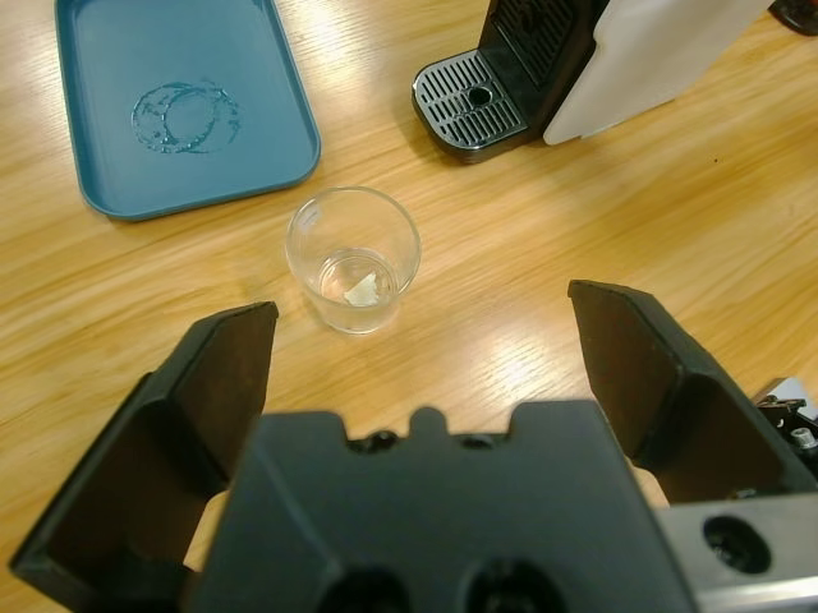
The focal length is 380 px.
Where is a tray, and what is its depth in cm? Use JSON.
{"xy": [180, 104], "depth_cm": 29.2}
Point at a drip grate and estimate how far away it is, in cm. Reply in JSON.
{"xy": [472, 105], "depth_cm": 30.4}
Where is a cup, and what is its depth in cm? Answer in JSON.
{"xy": [354, 259], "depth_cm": 28.8}
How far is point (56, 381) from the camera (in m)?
0.241
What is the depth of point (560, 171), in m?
0.333
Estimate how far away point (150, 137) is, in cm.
28.3
